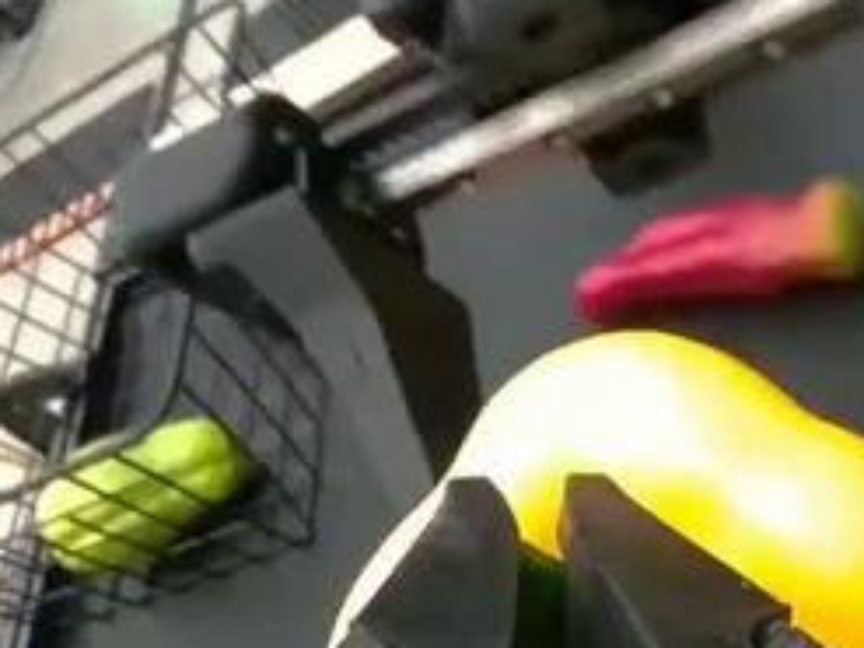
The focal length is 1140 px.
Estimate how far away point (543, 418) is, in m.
0.121
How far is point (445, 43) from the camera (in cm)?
19.8
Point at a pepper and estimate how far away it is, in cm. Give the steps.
Location: (732, 250)
Edges: (727, 202), (746, 295)
Apparent span = sqrt((746 - 727)^2 + (295 - 202)^2) = 95 px
Real span ≈ 3.6 cm
Depth = focal length * real span / apparent span = 1140 * 3.6 / 95 = 43.2 cm
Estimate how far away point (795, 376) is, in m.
0.414
